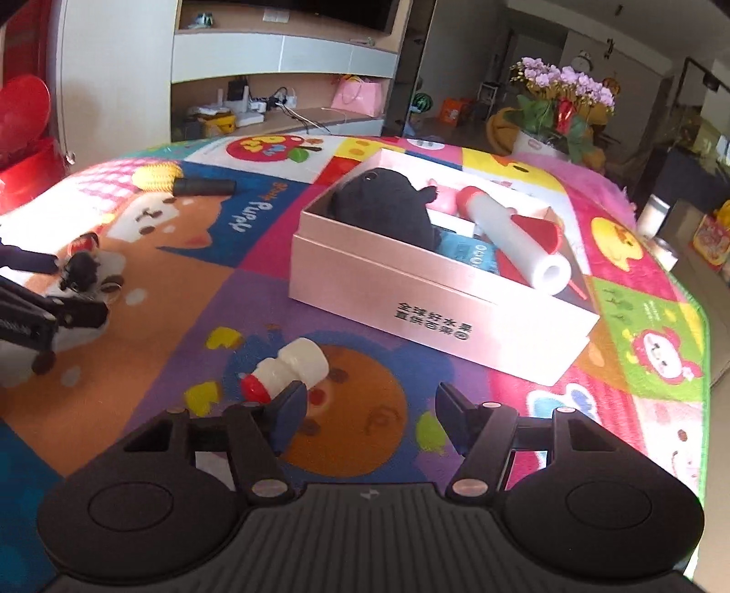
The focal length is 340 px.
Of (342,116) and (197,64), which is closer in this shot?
(197,64)

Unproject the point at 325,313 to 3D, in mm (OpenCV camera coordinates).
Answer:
(-32, 4, 238)

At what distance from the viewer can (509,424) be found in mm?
81

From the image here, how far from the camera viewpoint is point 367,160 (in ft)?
1.013

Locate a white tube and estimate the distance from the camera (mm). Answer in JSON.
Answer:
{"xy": [516, 242], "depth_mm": 217}

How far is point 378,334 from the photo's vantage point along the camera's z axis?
233 mm

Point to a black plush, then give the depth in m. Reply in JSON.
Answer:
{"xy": [383, 205], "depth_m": 0.217}

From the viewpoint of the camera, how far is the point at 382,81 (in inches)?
80.10

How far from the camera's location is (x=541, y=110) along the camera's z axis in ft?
3.271

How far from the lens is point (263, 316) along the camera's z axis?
224 mm

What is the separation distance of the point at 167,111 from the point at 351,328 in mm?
1276

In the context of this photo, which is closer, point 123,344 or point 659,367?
point 123,344

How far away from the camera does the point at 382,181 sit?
0.224 meters

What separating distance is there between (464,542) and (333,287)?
19.0 centimetres

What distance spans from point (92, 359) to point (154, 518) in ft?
0.627

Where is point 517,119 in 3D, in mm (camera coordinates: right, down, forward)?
(579, -741, 1101)

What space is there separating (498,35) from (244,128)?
199.00 inches

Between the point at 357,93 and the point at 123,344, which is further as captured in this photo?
the point at 357,93

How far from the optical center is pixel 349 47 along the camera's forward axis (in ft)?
5.089
